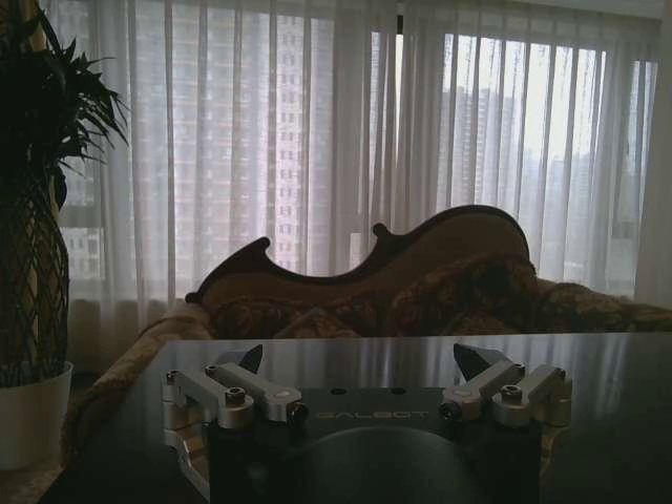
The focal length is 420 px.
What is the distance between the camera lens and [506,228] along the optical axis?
6.689ft

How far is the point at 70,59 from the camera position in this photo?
1633 millimetres

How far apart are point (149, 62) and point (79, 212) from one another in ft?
3.04

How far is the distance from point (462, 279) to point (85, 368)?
2171 millimetres

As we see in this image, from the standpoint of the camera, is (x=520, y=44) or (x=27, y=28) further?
(x=520, y=44)

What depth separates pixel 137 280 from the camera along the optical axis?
7.735 ft

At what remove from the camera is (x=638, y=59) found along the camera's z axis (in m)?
2.80

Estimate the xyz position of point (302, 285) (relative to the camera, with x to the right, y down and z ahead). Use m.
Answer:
(-0.155, 0.128, 1.906)

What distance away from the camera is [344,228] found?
100.48 inches

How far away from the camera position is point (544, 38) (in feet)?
8.75

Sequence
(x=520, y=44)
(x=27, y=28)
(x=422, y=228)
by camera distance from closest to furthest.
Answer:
(x=27, y=28) < (x=422, y=228) < (x=520, y=44)

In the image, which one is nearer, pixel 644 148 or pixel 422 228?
pixel 422 228

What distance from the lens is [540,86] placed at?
106.17 inches

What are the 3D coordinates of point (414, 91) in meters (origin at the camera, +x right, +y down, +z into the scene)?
(0.482, -1.028, 2.564)

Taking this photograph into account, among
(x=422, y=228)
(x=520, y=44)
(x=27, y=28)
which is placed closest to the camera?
(x=27, y=28)

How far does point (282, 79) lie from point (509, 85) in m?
1.46

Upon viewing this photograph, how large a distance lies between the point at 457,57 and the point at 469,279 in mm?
1585

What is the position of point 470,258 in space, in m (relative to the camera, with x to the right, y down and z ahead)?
(0.595, 0.007, 1.832)

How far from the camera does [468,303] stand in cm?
177.3

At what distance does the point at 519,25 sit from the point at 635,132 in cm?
111.4

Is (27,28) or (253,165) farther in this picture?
(253,165)

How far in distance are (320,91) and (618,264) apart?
240.6 centimetres

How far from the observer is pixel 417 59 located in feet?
8.36
